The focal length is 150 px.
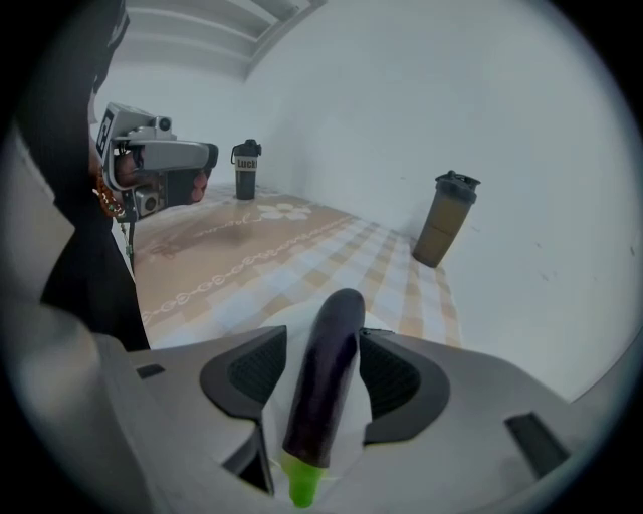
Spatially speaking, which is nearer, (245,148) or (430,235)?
(430,235)

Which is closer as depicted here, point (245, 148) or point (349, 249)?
point (349, 249)

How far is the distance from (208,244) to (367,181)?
515mm

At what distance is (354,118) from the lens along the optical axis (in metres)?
0.43

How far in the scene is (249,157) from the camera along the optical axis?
0.44m

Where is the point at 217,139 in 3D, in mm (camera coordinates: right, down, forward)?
(-638, -709, 678)

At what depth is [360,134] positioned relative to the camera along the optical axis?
44.6cm

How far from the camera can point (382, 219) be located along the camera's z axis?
0.52 metres

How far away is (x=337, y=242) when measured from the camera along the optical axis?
0.33m

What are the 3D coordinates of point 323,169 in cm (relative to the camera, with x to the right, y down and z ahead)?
(0.3, -35.1, 56.9)

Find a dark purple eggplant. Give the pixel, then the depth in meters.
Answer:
[328, 381], 0.067 meters

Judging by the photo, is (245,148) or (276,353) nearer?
(276,353)

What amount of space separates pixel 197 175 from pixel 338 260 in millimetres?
240

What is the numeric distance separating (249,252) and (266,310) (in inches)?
5.00

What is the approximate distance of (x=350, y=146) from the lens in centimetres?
48.1

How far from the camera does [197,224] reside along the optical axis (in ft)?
0.98

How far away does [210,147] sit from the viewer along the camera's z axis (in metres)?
0.10

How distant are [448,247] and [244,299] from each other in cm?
40.4

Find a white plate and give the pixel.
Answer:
(274, 402)
